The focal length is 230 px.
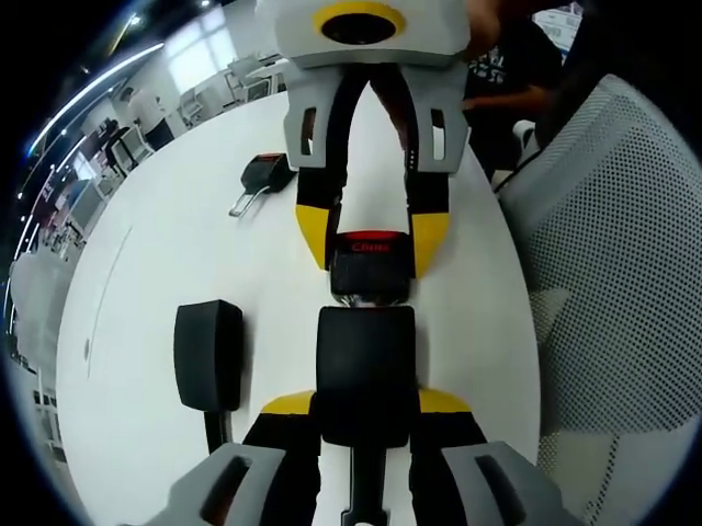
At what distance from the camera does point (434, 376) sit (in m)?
0.12

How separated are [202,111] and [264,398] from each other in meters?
3.80

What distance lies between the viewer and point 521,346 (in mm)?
120

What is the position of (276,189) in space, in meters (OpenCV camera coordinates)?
(-0.082, -0.087, 0.206)

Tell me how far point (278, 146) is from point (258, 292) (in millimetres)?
210

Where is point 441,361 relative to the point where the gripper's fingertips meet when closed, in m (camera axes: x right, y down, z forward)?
(0.044, -0.010, 0.009)

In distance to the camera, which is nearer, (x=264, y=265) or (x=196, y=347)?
(x=196, y=347)

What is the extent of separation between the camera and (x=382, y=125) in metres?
0.25

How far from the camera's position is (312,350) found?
0.14 m

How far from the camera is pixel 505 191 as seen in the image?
0.602ft

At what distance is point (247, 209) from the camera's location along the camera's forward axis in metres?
0.19

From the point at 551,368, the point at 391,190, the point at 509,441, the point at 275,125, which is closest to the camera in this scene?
the point at 509,441

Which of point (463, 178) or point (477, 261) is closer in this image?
point (477, 261)

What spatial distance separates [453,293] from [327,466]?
135 millimetres

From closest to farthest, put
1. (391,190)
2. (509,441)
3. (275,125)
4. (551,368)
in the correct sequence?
(509,441) → (551,368) → (391,190) → (275,125)

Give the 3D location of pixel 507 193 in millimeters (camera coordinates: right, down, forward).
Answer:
(141, -81, 180)

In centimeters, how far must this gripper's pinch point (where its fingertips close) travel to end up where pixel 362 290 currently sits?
5.5

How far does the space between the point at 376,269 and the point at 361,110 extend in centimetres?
28.6

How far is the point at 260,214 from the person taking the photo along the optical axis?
196mm

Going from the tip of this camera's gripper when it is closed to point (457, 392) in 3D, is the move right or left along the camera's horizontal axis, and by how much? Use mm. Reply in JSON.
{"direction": "right", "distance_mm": 53}

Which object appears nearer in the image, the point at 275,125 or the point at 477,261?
the point at 477,261

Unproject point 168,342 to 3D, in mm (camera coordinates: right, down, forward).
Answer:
(-169, 57, 147)

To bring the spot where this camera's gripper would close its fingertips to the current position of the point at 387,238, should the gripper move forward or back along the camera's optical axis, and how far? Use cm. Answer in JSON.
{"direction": "forward", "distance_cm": 2.5}

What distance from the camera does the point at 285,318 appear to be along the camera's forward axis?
14.7cm

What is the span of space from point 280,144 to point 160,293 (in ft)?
0.77

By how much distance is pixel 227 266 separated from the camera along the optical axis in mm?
173
